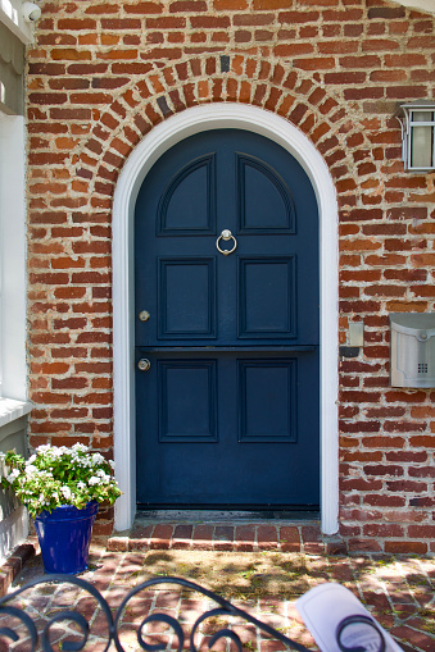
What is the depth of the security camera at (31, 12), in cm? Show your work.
Endpoints: (29, 2), (29, 21)
Physical span ≈ 11.0 cm
Apparent span = 21 - 2 = 19 px
Focal length ≈ 640 px
Distance from the camera = focal length · physical span / apparent span = 640 · 11.0 / 19 = 370.5 cm
